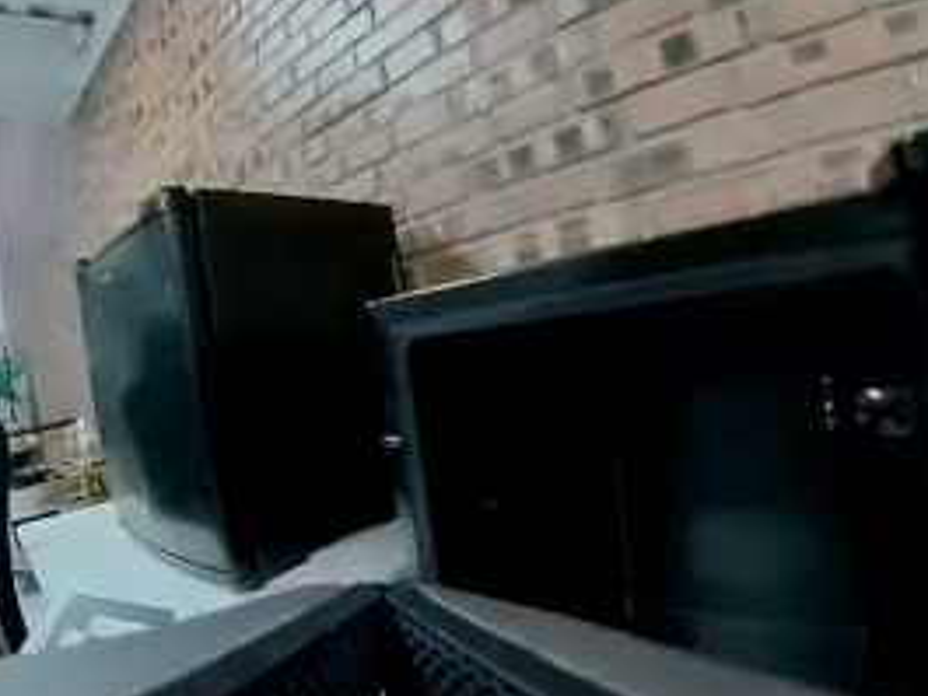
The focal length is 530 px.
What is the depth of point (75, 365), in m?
2.872
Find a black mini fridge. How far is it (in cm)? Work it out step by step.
Position in the image: (229, 365)
Opposite edges: (239, 194), (239, 582)
Size in pixels = 582 - 194 = 388 px
Real size ≈ 45.2 cm
Distance from the camera = focal length × real size / size in pixels = 530 × 45.2 / 388 = 61.7 cm
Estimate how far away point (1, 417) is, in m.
4.327
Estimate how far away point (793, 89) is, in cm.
43.4
